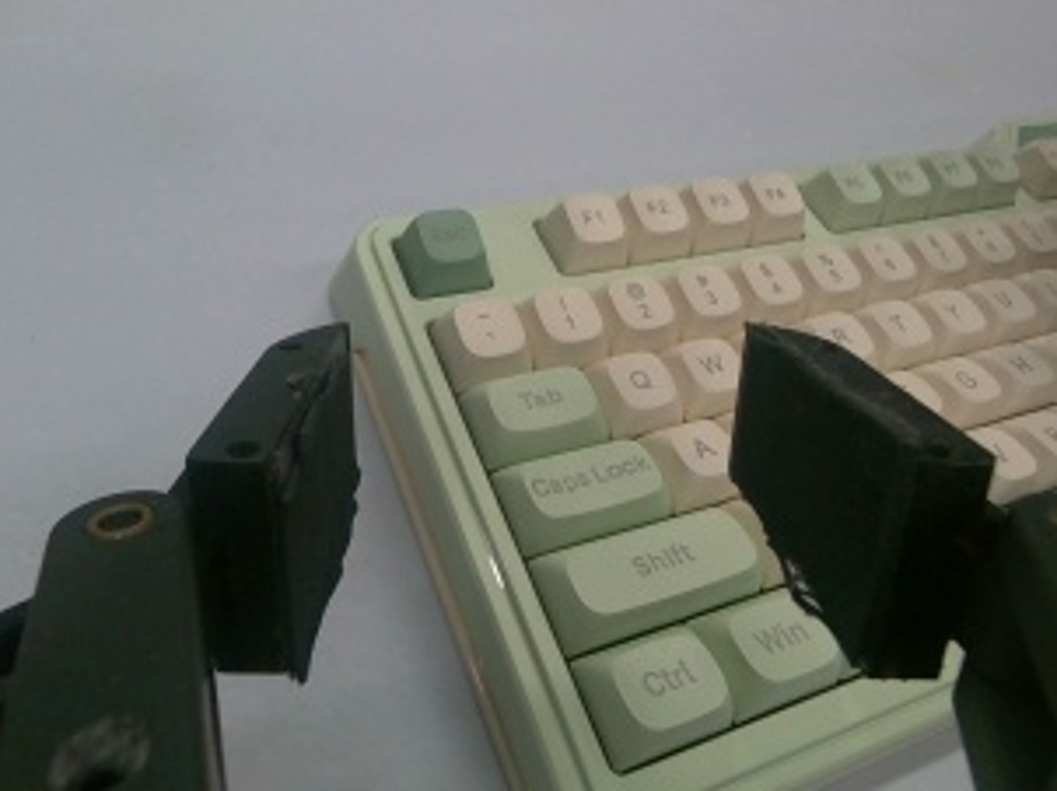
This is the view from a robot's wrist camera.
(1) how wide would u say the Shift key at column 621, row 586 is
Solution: 1.6 centimeters.
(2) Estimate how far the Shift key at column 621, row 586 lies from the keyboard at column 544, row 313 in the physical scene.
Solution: 6.1 centimeters.
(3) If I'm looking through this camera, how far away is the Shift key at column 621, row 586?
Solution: 13.0 centimeters.
